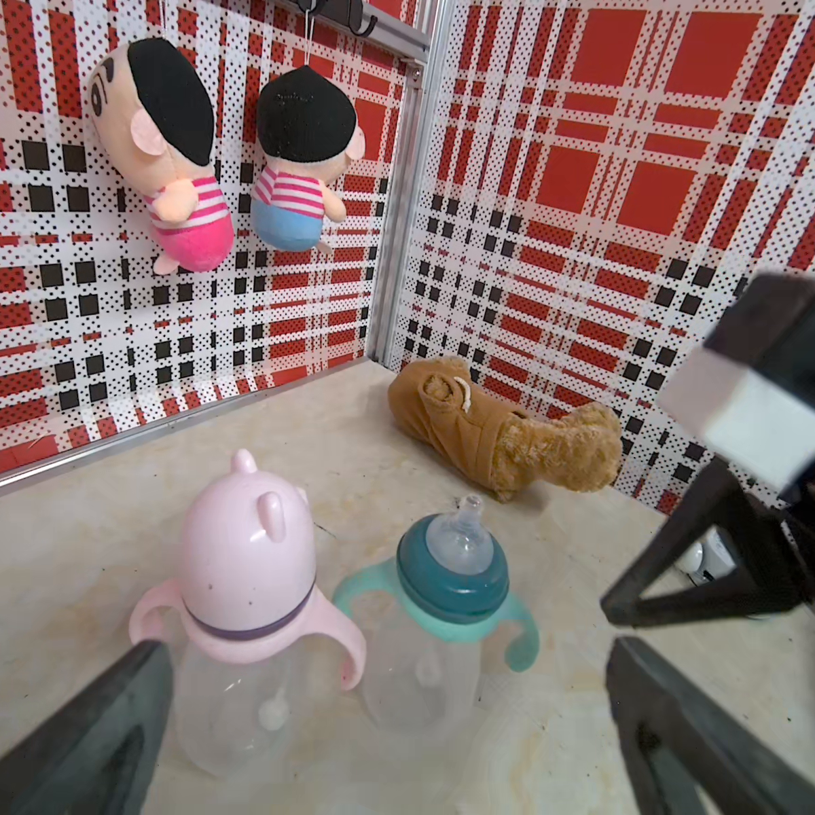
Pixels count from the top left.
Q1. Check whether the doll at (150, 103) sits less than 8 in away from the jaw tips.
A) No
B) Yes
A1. A

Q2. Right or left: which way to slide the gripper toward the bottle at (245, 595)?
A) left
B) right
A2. A

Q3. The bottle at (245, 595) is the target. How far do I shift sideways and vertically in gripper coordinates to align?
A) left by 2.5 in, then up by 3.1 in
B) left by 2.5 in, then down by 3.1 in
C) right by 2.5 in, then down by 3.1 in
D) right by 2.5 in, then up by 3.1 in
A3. B

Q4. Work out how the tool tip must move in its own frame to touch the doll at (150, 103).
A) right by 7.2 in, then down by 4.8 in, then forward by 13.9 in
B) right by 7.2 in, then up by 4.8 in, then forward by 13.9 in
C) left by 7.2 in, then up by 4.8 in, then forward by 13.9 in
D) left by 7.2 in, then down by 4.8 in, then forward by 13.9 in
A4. C

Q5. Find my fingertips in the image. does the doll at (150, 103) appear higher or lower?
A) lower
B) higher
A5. B

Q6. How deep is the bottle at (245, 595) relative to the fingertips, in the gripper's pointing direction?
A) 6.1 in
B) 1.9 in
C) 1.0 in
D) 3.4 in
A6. D

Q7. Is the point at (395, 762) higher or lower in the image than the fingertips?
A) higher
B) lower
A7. B

